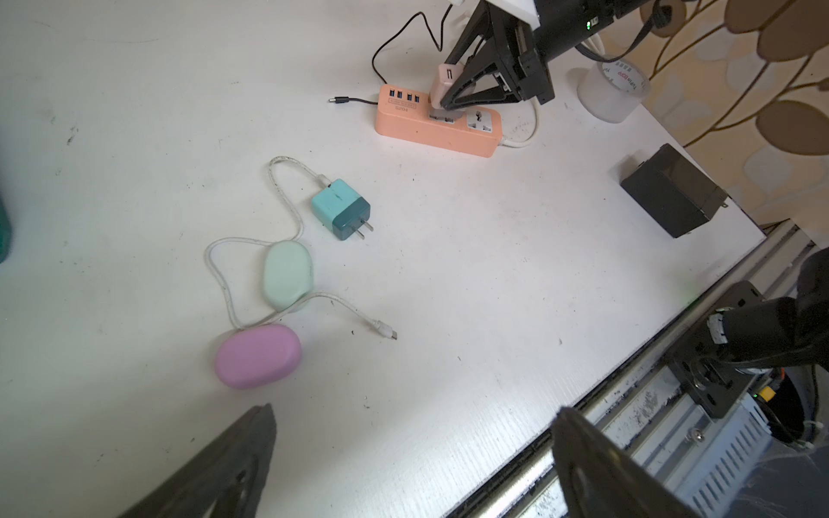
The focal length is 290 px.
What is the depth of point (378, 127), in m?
0.35
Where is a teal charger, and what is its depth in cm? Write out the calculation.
Pixel: (341, 207)
Endpoints: (328, 228), (361, 196)
Size in the image = √((361 - 328)² + (228 - 196)²) = 46 px
Actual size ≈ 4.4 cm
Distance from the camera = focal length × actual size / size in the image = 290 × 4.4 / 46 = 27.7 cm
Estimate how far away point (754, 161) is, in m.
0.48
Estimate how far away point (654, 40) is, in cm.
53.3
